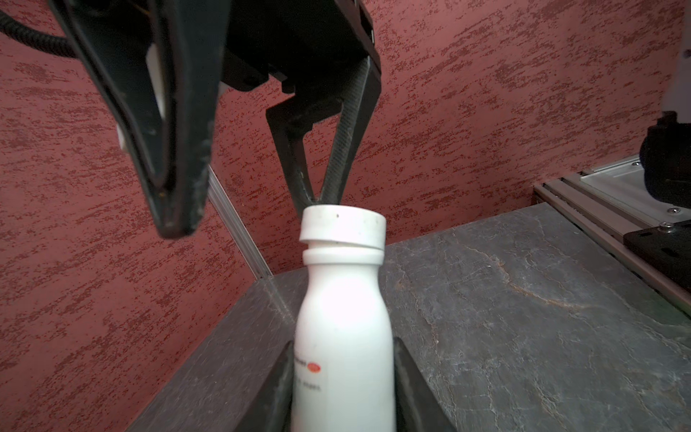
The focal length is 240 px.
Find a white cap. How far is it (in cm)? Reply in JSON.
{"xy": [344, 224], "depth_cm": 7.9}
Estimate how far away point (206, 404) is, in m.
0.364
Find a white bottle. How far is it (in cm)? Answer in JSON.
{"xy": [344, 396], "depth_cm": 6.7}
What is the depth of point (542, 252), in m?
0.335
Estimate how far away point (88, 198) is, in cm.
44.9
